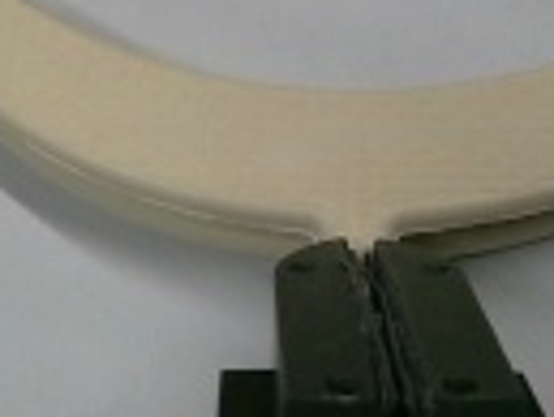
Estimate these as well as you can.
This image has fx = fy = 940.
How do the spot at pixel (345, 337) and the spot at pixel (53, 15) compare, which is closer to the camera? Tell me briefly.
Going with the spot at pixel (345, 337).
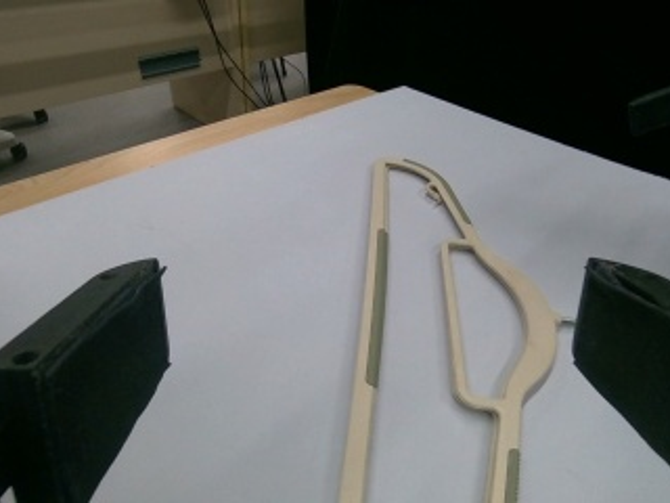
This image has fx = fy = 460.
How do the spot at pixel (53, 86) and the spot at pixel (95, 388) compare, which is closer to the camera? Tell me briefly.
Going with the spot at pixel (95, 388).
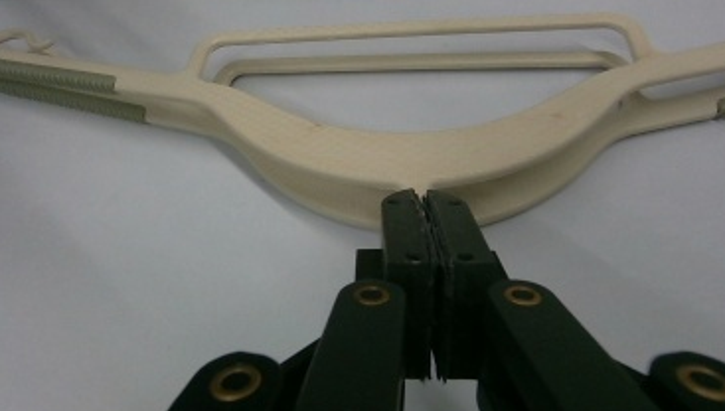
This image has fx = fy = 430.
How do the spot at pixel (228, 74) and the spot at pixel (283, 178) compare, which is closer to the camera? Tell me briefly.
Going with the spot at pixel (283, 178).
